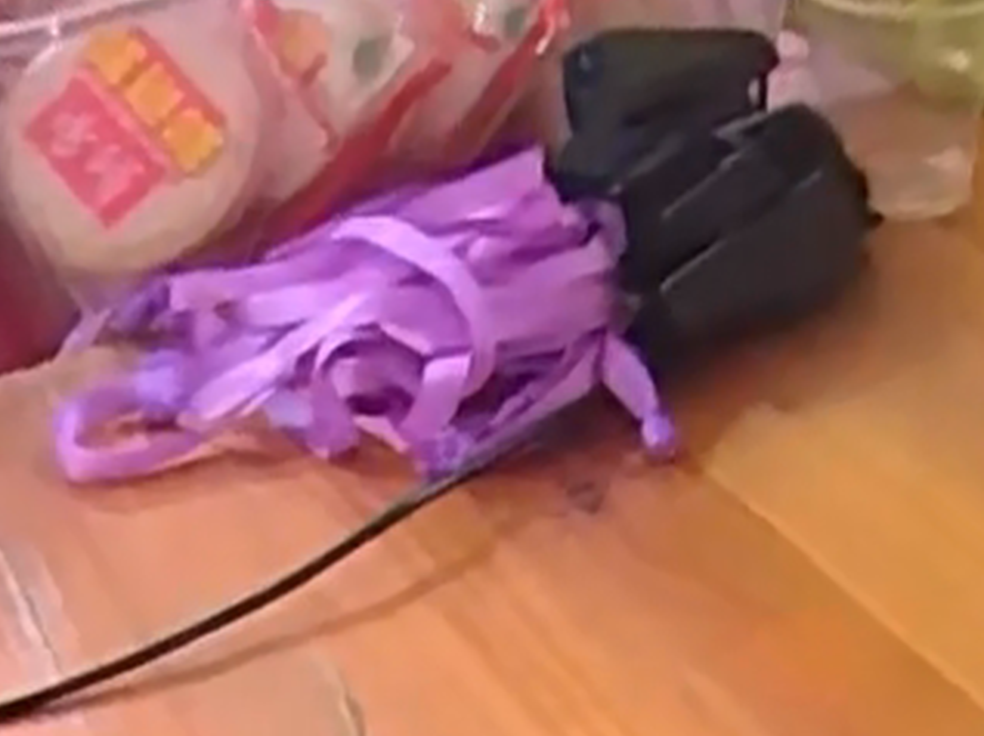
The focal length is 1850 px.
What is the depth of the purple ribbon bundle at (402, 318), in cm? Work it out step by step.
Opposite edges: (52, 440), (650, 369)
Actual span ≈ 16.0 cm
Span in pixels = √((650 - 52)² + (440 - 369)²) = 602 px
Distance = focal length · actual span / span in pixels = 1850 · 16.0 / 602 = 49.2 cm
